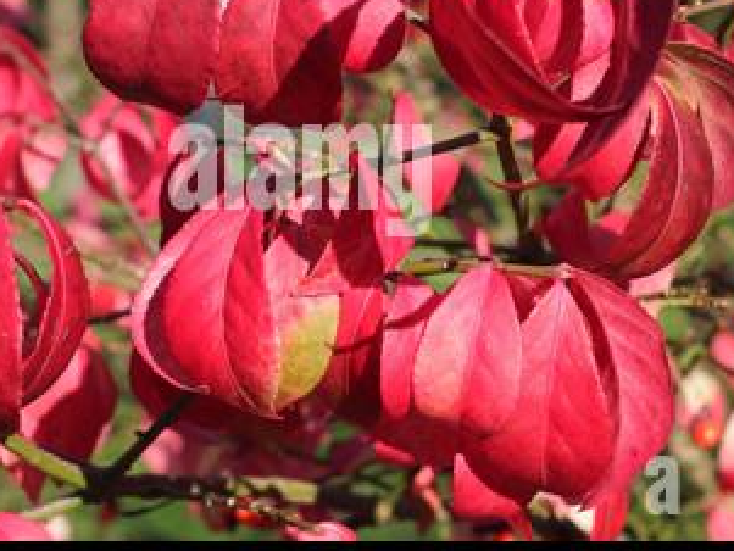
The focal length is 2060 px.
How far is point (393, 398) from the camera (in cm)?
41.6
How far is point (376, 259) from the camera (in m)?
0.418
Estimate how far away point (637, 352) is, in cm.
40.5
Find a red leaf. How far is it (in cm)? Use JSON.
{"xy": [581, 396], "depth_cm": 40.3}
